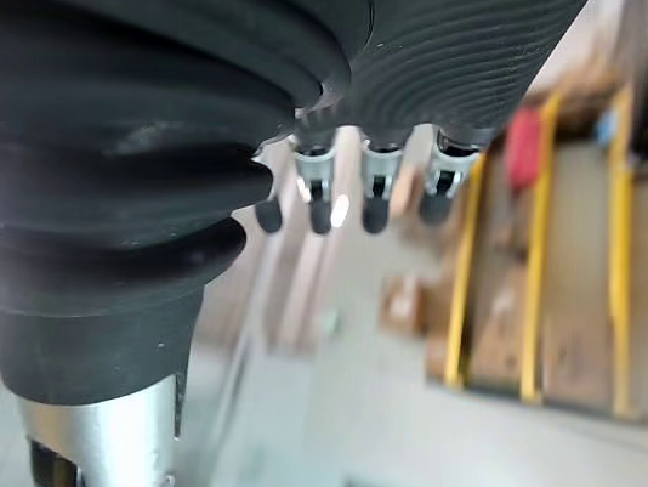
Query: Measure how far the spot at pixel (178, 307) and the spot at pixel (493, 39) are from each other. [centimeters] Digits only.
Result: 9.0
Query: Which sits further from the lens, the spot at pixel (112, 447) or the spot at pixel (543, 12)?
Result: spot at pixel (112, 447)
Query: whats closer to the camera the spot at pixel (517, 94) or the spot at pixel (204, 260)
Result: spot at pixel (204, 260)
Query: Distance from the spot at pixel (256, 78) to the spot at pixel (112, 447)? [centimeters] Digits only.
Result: 10.1
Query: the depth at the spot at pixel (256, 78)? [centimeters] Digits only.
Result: 5.9
